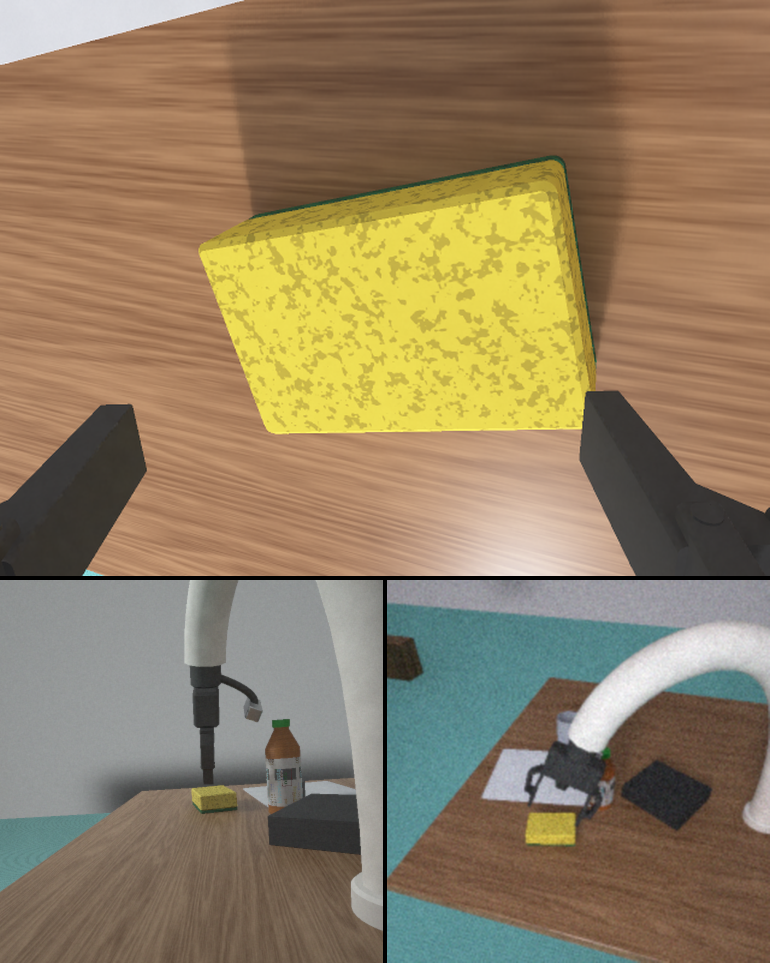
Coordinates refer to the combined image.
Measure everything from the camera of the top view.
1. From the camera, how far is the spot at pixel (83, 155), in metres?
Estimated at 0.221m.
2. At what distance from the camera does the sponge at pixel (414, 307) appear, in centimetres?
The depth is 15.9cm.
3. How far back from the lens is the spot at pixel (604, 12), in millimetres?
I'd estimate 147mm.
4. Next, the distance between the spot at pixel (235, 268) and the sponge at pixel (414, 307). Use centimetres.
My estimate is 5.6cm.
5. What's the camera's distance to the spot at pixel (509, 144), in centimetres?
Approximately 16.7cm.
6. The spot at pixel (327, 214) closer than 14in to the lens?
Yep.
